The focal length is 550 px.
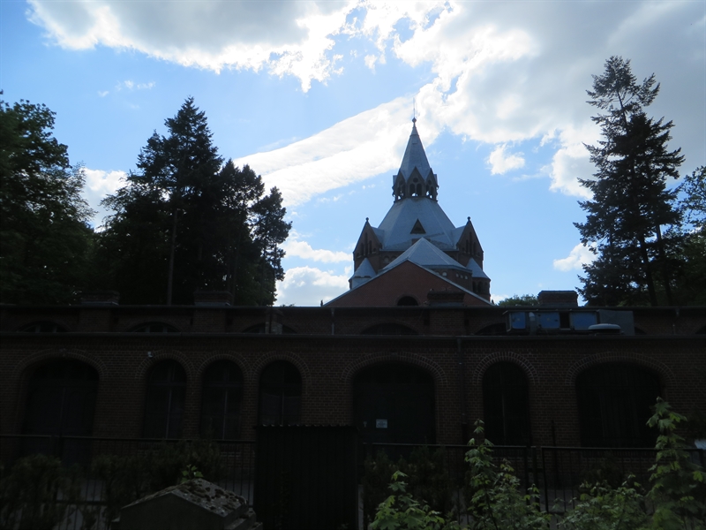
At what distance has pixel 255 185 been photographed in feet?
144

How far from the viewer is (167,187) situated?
133 feet

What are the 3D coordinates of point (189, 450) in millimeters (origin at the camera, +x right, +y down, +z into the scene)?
(-2480, 2814, 8383)

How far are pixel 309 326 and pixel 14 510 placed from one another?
17.5 meters

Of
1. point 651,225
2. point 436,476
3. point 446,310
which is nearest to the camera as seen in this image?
point 436,476

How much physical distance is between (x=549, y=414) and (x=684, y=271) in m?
19.6

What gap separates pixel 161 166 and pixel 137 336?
2641 cm

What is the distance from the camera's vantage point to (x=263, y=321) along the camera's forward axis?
23547 millimetres

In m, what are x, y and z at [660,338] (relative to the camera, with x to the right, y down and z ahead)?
(8.89, 2.13, 15.99)

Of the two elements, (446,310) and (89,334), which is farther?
(446,310)

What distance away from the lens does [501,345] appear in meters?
16.3

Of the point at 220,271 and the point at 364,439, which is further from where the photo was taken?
the point at 220,271

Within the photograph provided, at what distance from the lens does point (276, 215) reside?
4584 cm

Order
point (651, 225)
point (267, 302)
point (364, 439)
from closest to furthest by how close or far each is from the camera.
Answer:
point (364, 439) < point (651, 225) < point (267, 302)

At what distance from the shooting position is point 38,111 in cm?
3147

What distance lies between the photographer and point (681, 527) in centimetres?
457

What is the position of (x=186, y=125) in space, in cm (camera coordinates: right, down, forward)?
(-1293, -1081, 4303)

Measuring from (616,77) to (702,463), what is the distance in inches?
1200

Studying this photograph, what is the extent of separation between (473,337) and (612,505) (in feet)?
34.9

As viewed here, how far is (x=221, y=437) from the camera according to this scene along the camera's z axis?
1664cm

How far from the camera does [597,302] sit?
105 feet

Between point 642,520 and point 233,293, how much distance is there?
36.1 metres
